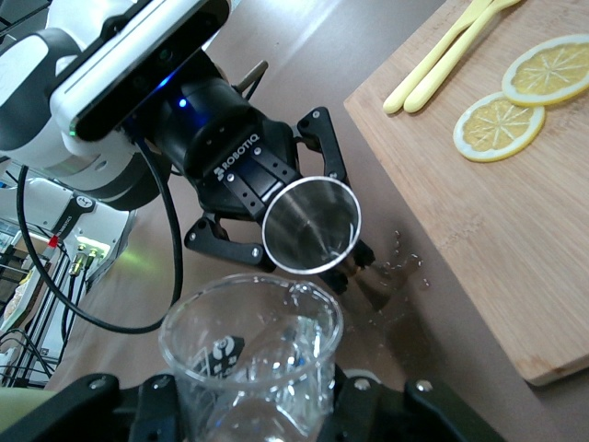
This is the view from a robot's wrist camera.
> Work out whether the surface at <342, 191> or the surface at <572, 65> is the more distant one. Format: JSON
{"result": "surface at <572, 65>"}
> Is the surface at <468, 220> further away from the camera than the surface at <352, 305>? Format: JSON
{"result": false}
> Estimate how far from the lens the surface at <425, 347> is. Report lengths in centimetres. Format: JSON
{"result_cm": 23.3}
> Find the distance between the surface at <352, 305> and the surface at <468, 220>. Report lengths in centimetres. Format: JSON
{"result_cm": 11.3}
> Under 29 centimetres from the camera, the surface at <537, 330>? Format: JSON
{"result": true}
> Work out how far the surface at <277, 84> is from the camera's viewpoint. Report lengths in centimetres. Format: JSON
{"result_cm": 63.3}
